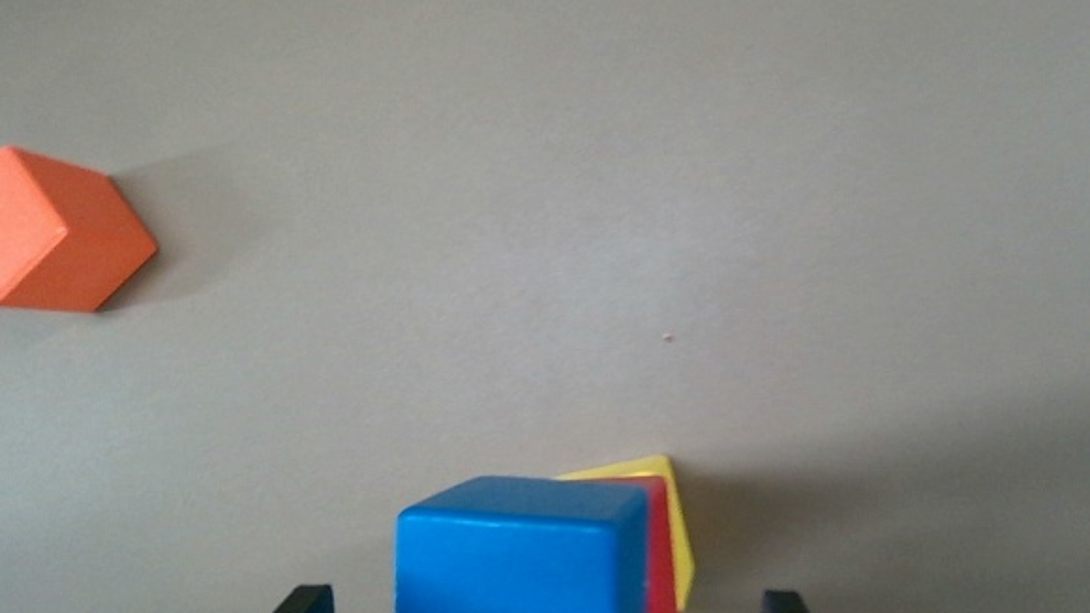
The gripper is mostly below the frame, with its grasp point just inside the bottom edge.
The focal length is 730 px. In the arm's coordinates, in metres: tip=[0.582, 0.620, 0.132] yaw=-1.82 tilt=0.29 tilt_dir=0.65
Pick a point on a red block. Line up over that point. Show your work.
Red block: pixel (657, 576)
Going straight down, the gripper lands at: (557, 608)
Offset right in the picture: about 0.017 m
Offset up in the picture: about -0.002 m
Picture right, in the arm's axes = (cos(yaw), sin(yaw)) = (cos(-1.82), sin(-1.82)) = (-0.247, -0.969)
Picture up, in the arm's axes = (-sin(yaw), cos(yaw)) = (0.969, -0.247)
Move = offset right * picture right + offset up * picture up = 0.017 * (-0.247, -0.969) + (-0.002) * (0.969, -0.247) = (-0.006, -0.016) m
Target = tip + move = (0.582, 0.620) + (-0.006, -0.016) = (0.576, 0.604) m
Length of the move = sqrt((-0.006)^2 + (-0.016)^2) = 0.017 m
Lined up to begin with (within 0.02 m)? 0.017 < 0.02, so yes
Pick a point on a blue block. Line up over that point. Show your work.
Blue block: pixel (516, 612)
Going straight down, the gripper lands at: (557, 608)
Offset right in the picture: about -0.004 m
Offset up in the picture: about 0.003 m
Picture right, in the arm's axes = (cos(yaw), sin(yaw)) = (cos(-1.82), sin(-1.82)) = (-0.247, -0.969)
Picture up, in the arm's axes = (-sin(yaw), cos(yaw)) = (0.969, -0.247)
Move = offset right * picture right + offset up * picture up = -0.004 * (-0.247, -0.969) + 0.003 * (0.969, -0.247) = (0.004, 0.003) m
Target = tip + move = (0.582, 0.620) + (0.004, 0.003) = (0.586, 0.623) m
Length of the move = sqrt(0.004^2 + 0.003^2) = 0.005 m
Lined up to begin with (within 0.02 m)? 0.005 < 0.02, so yes
